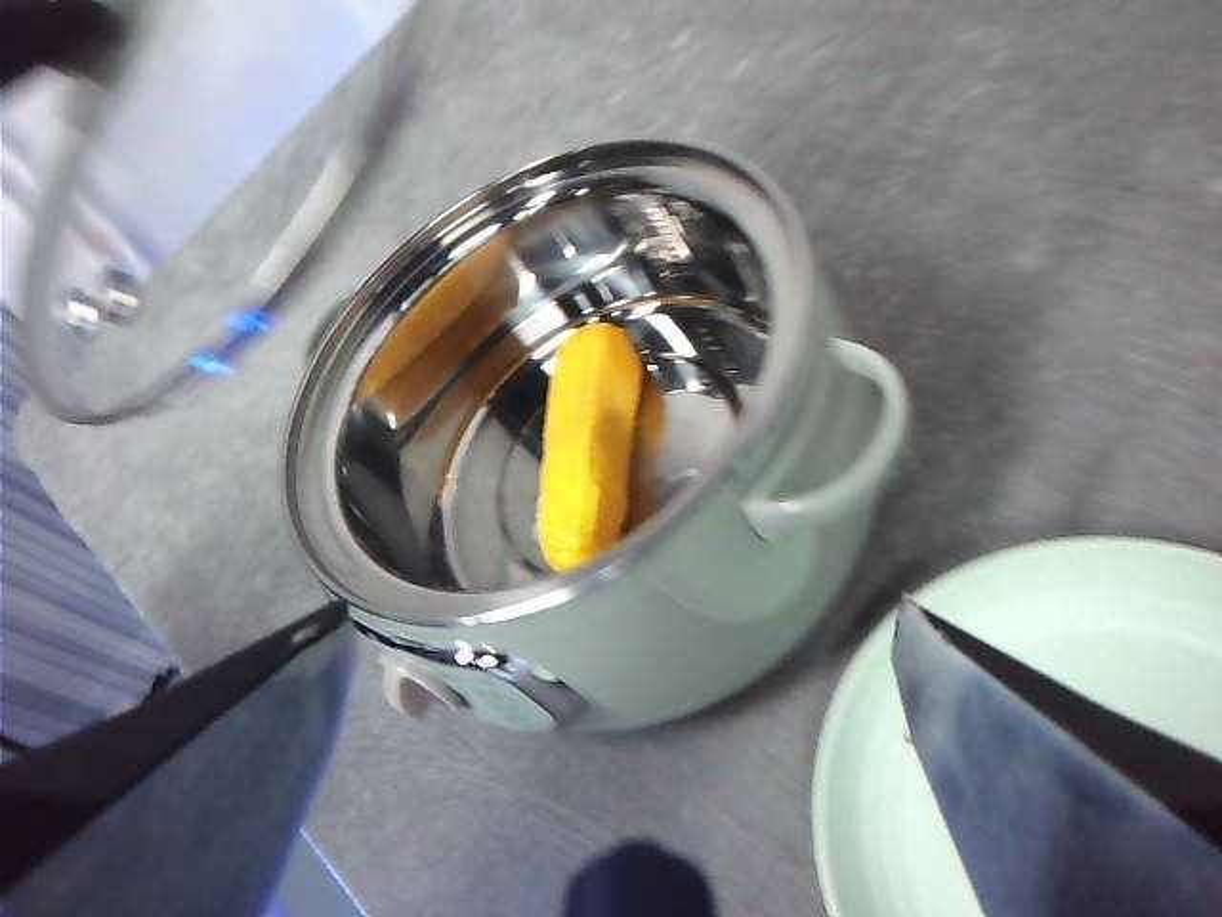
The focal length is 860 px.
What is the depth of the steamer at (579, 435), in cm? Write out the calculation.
Physical span ~ 25.6 cm
Opposite edges: (440, 217), (740, 687)
Span in pixels = sqrt((740 - 440)**2 + (687 - 217)**2) = 558 px
Depth = focal length * physical span / span in pixels = 860 * 25.6 / 558 = 39.5 cm
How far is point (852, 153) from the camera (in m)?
0.528
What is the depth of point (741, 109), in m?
0.602
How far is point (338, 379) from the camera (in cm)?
39.5
